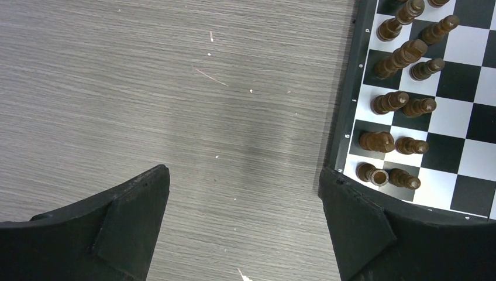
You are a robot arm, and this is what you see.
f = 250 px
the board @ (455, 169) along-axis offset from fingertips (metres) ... 0.039
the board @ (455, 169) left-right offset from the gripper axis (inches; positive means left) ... -7.2
